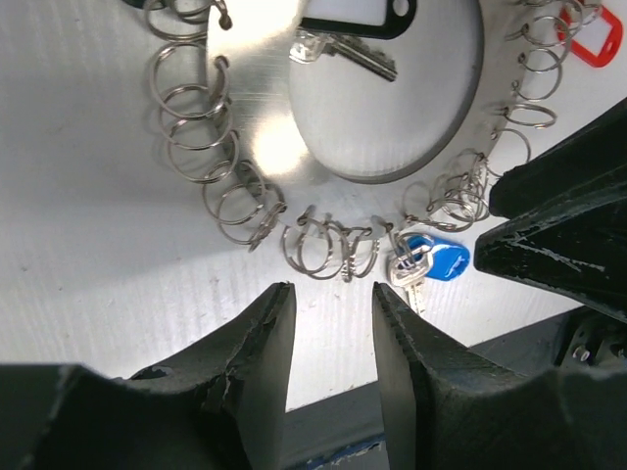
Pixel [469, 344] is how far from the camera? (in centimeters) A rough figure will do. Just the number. 28
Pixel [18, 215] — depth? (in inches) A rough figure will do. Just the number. 5
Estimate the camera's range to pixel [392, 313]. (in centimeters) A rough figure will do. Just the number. 11
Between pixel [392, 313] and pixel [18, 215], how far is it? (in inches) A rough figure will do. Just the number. 5
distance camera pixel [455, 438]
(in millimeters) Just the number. 52
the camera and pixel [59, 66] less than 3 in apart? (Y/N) N
